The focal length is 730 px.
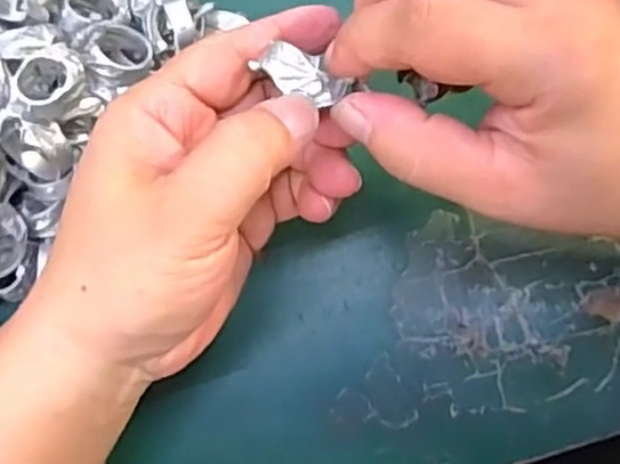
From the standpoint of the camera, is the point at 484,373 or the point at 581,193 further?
the point at 484,373

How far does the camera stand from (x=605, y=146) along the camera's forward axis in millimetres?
193

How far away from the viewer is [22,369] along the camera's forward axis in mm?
212

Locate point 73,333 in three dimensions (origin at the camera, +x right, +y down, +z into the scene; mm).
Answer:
(-67, 29, 207)

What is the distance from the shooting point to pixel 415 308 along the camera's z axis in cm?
29.9

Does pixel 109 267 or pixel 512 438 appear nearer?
pixel 109 267

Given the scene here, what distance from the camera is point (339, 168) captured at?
0.231 metres

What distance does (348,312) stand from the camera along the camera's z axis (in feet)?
0.985

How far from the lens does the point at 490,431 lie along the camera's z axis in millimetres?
292

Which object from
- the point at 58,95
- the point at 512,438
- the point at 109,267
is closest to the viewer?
the point at 109,267

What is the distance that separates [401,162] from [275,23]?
0.205 ft

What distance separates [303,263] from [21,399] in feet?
0.418

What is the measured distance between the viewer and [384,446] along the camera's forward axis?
0.960 feet

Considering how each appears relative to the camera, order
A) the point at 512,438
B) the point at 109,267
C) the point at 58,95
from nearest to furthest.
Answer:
1. the point at 109,267
2. the point at 58,95
3. the point at 512,438

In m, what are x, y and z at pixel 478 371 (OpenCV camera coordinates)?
(0.068, 0.056, 0.294)

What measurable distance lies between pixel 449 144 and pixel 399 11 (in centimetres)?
4.1

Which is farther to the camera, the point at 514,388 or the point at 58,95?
the point at 514,388

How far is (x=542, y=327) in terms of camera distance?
0.964ft

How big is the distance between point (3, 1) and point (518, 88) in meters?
0.205

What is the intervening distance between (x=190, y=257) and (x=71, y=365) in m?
0.050

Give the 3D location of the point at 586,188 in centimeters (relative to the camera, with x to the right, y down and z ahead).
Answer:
(7.6, -1.2, 20.1)

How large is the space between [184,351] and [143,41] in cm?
12.7

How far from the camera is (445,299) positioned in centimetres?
29.8
